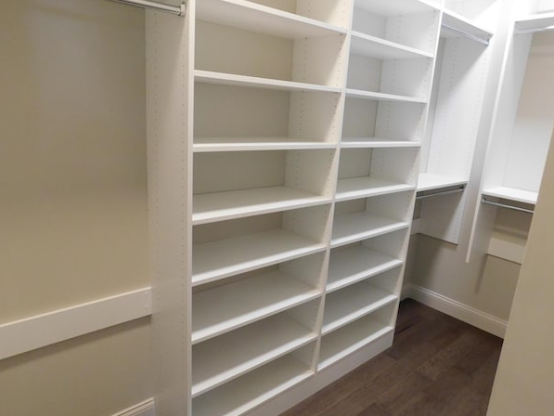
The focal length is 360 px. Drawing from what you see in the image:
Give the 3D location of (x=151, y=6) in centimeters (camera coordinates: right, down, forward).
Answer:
(-43, -69, 123)

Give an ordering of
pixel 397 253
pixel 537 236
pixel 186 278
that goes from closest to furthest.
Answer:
pixel 537 236 < pixel 186 278 < pixel 397 253

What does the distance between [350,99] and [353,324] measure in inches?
62.7

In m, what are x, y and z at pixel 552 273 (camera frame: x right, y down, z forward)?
(0.57, 0.14, 0.75)

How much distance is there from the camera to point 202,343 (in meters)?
1.97

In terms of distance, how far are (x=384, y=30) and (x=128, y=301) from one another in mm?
2273

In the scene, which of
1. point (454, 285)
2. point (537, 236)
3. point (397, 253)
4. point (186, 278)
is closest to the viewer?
point (537, 236)

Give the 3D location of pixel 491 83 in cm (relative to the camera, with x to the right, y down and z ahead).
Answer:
(161, -94, 271)

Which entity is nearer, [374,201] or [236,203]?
[236,203]

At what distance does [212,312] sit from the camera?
176 cm

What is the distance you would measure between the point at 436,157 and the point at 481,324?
1.45 meters

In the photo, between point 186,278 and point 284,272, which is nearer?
point 186,278

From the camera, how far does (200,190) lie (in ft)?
6.03

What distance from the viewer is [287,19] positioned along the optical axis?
4.98 ft

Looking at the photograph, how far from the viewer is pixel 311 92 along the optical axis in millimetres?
1950

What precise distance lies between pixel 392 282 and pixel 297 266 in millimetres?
878

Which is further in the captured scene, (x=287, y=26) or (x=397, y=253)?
(x=397, y=253)

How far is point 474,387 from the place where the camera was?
7.73ft

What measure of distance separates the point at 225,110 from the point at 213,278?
0.84 m

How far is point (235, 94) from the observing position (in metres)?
1.85

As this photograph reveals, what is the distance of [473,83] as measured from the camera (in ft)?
9.09

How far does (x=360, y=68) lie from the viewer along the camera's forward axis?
237cm

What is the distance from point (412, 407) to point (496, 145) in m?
1.94
